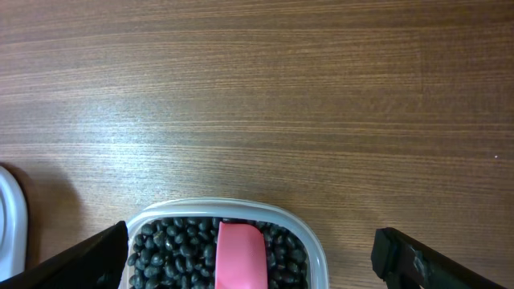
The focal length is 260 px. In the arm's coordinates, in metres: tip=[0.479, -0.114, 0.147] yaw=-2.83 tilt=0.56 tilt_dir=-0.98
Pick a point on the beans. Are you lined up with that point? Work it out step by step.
Beans: at (169, 244)
Where the gripper would land: (276, 207)
Offset right in the picture: about -0.081 m
Offset up in the picture: about -0.031 m
Picture right, in the arm's axes = (cos(yaw), sin(yaw)) = (cos(-2.83), sin(-2.83)) = (-0.952, -0.307)
Picture up, in the arm's axes = (-sin(yaw), cos(yaw)) = (0.307, -0.952)
Move = offset right * picture right + offset up * picture up = -0.081 * (-0.952, -0.307) + (-0.031) * (0.307, -0.952) = (0.068, 0.054) m
Goal = tip + move = (0.479, -0.114) + (0.068, 0.054) = (0.547, -0.060) m
Length of the move = sqrt(0.068^2 + 0.054^2) = 0.087 m
Lined up (within 0.02 m)? 0.087 >= 0.02, so no
